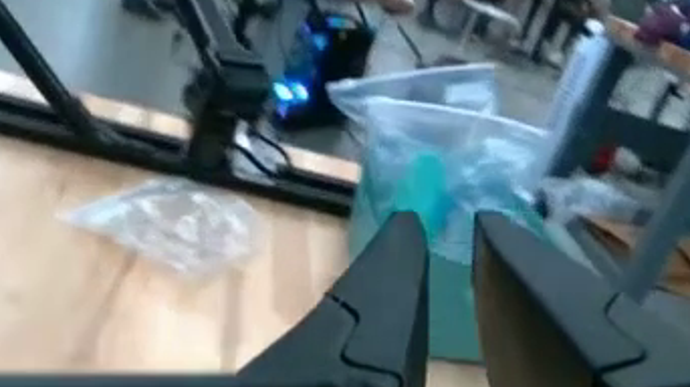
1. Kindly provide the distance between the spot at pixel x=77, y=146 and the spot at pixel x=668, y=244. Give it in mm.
about 1517 mm
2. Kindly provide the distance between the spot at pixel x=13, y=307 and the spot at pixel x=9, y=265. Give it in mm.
about 58 mm
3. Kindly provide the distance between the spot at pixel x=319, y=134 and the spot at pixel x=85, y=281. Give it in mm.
about 2545 mm
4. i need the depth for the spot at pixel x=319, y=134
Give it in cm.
about 311.0 cm
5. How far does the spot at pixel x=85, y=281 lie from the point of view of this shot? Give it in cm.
about 59.3 cm
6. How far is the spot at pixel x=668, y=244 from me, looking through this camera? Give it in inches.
about 67.7 in
